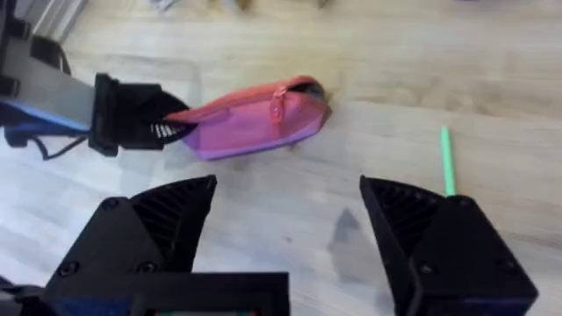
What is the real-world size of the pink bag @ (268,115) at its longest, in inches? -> 8.2 inches
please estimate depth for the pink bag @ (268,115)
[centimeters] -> 41.7 centimeters
